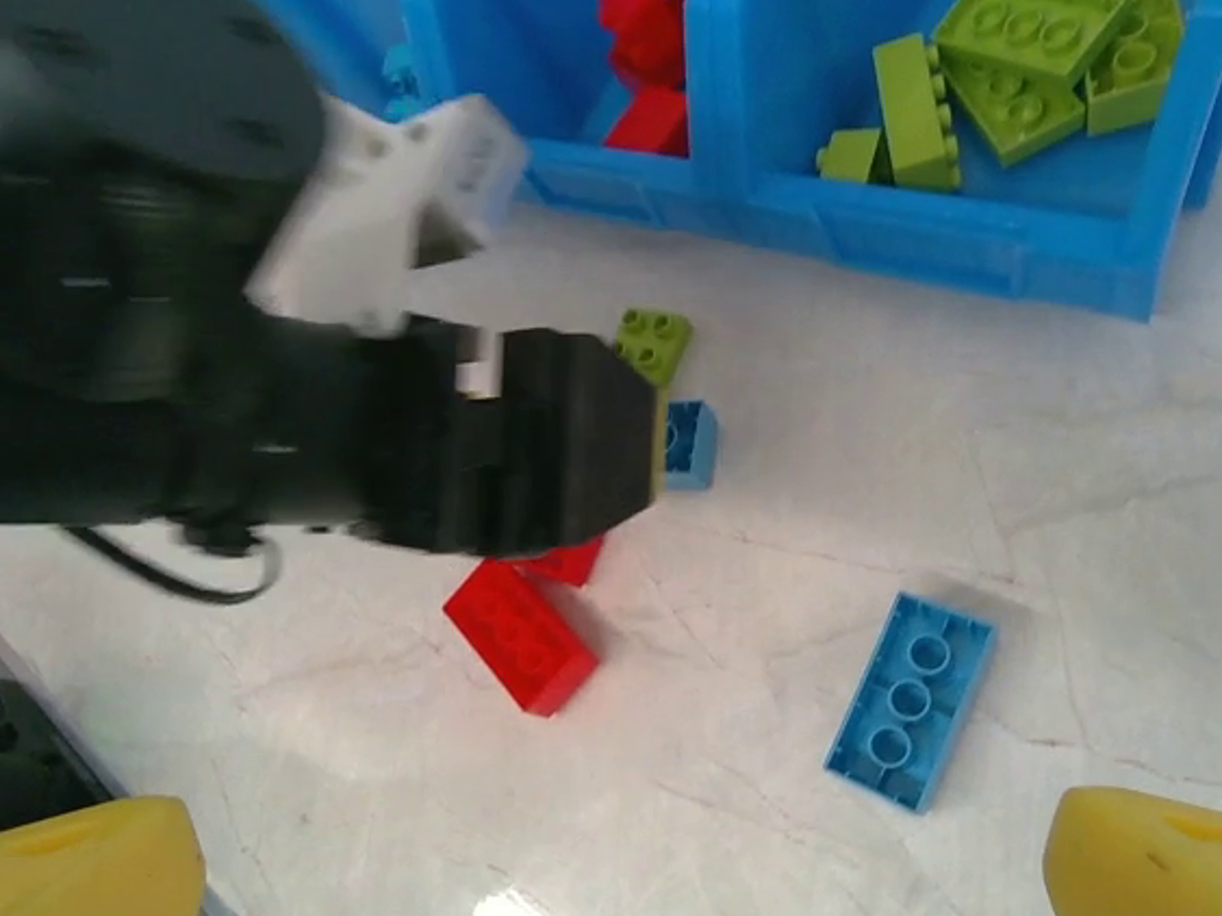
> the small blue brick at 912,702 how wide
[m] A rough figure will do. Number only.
0.03
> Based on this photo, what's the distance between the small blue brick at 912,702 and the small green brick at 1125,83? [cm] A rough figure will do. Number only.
24
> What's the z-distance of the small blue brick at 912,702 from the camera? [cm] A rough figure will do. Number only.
27
